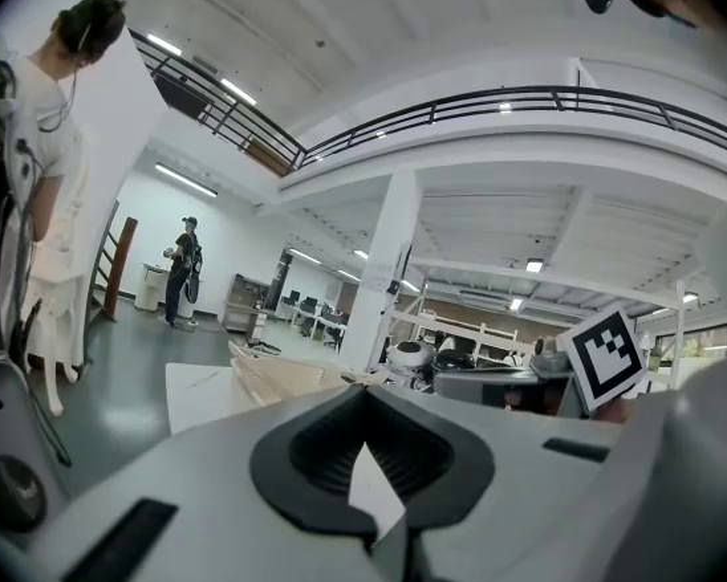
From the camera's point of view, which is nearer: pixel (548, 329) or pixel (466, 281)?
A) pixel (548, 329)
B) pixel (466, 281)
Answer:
B
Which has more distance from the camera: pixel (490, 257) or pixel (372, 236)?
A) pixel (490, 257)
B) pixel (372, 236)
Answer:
B
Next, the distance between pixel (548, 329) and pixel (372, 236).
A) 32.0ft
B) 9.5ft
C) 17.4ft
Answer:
C
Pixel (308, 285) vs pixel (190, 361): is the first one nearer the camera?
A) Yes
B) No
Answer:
B
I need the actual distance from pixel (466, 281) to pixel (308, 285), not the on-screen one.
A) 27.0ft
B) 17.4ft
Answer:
B
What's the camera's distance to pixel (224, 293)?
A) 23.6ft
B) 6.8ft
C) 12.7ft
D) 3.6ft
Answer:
C
